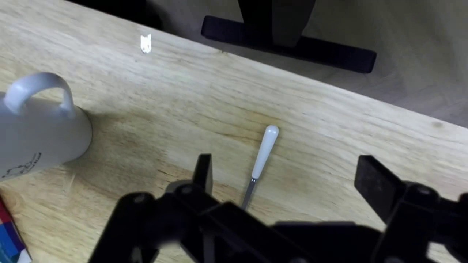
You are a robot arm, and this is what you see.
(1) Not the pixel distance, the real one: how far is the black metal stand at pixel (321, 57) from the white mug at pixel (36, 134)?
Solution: 0.881 m
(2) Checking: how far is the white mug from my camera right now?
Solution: 0.225 m
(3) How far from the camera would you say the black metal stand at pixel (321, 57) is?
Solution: 0.926 m
